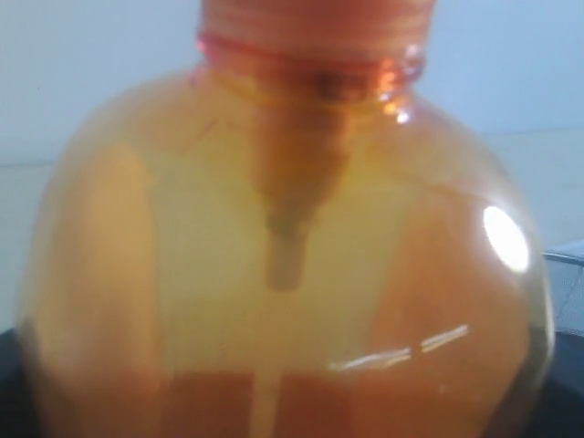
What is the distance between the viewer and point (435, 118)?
0.580 meters

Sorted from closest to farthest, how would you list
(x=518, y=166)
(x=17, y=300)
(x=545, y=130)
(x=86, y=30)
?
1. (x=17, y=300)
2. (x=86, y=30)
3. (x=518, y=166)
4. (x=545, y=130)

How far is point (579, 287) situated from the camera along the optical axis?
27.7 centimetres

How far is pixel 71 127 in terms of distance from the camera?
45.2cm

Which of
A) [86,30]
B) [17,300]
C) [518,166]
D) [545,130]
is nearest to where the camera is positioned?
[17,300]

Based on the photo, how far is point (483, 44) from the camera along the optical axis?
0.555 m

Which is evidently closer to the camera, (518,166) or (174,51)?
(174,51)

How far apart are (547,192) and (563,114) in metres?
0.235

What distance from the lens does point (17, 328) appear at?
0.949ft

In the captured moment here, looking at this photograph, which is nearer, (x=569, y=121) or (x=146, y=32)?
(x=146, y=32)

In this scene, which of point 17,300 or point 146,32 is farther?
point 146,32

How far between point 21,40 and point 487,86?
20.94 inches

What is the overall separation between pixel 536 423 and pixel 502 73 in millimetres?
606

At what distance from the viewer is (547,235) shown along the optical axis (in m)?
0.430

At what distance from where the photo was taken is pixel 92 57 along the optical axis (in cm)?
42.3

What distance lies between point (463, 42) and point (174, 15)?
1.107 ft

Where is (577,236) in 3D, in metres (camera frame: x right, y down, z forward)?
(0.274, 0.036, 0.433)

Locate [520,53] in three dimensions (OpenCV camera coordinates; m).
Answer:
(0.296, -0.187, 0.582)

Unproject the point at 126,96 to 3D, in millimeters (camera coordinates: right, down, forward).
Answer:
(-164, -103, 452)

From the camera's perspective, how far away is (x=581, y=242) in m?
0.420

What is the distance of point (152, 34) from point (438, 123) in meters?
0.357

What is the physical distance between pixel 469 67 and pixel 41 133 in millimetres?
494

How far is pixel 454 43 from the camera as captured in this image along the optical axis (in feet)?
1.773
